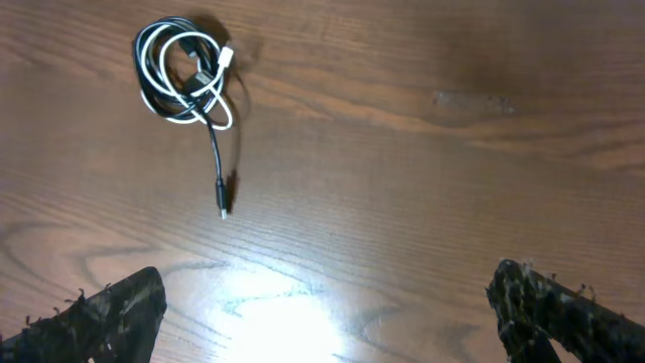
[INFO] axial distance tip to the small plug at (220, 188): 0.240 m.
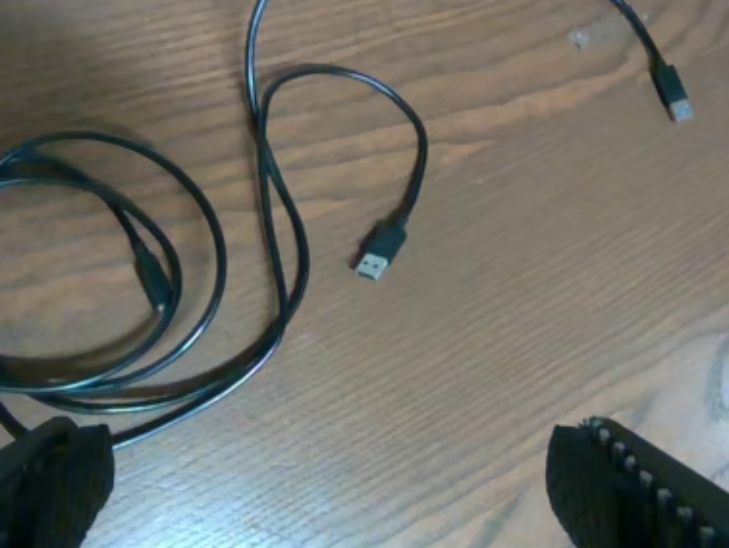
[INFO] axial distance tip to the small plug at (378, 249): 0.218 m.
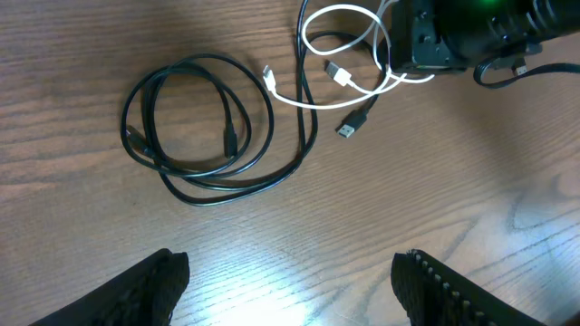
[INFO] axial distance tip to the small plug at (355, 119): 0.228 m.
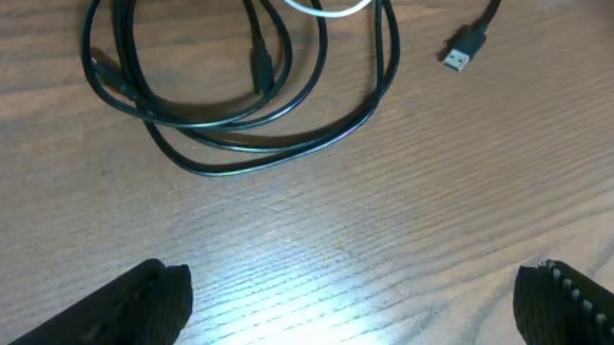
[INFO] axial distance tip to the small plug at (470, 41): 0.227 m.
